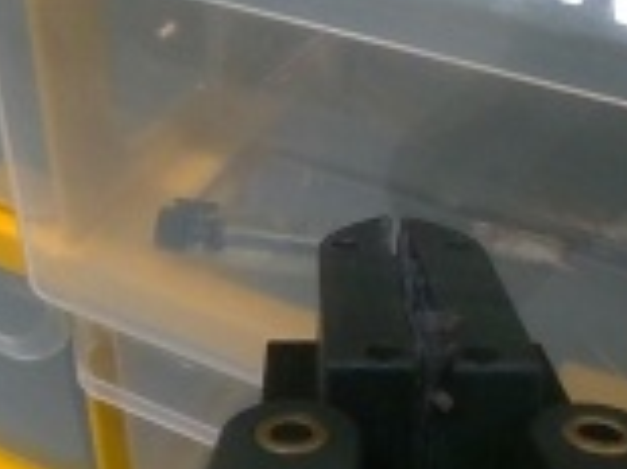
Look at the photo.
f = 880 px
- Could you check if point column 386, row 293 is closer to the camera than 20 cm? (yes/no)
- yes
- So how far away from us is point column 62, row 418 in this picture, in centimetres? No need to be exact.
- about 21 cm
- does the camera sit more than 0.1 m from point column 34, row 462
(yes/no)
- yes
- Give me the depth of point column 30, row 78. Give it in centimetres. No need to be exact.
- about 13 cm
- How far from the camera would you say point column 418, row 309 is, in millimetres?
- about 91 mm
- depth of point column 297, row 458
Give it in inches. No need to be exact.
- about 3 in
